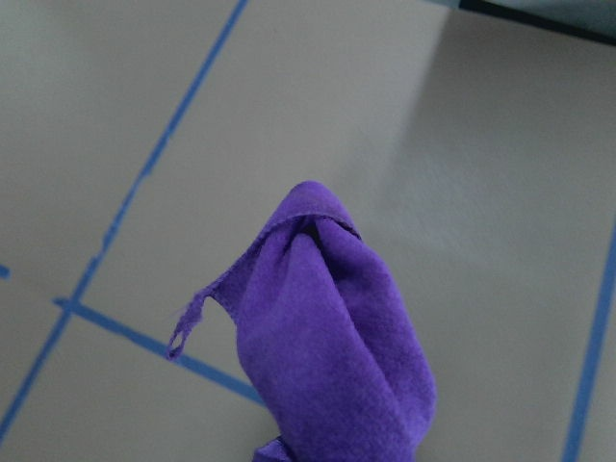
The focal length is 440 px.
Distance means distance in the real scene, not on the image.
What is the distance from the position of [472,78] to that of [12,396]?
1.670 feet

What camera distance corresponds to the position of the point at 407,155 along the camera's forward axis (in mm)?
419

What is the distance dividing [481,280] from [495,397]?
0.091 m

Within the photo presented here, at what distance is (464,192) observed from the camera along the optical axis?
40.0 centimetres

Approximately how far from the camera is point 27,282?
1.380 feet

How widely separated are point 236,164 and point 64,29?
29.4cm

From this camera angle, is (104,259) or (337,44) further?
(337,44)

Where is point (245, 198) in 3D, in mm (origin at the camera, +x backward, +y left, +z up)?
(-423, 60, 29)

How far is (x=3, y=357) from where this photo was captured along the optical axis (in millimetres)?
397

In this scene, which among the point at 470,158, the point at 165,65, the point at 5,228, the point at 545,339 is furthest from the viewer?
the point at 165,65

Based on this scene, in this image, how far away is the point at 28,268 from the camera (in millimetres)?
426

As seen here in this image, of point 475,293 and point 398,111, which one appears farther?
point 398,111

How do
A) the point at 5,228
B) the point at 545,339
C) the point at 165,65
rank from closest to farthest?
the point at 545,339, the point at 5,228, the point at 165,65

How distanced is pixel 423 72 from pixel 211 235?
0.264 metres

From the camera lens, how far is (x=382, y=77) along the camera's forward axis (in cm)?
45.2

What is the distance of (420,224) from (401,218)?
1.7cm

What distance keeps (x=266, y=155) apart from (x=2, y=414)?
0.324 m

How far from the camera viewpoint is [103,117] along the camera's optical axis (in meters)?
0.477

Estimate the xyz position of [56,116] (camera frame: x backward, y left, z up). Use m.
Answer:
(-0.485, 0.276, 0.123)

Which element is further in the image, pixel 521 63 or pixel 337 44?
pixel 337 44

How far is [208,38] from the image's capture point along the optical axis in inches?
19.54

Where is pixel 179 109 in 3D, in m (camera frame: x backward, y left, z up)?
(-0.467, 0.136, 0.126)

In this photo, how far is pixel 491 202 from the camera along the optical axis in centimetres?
39.4
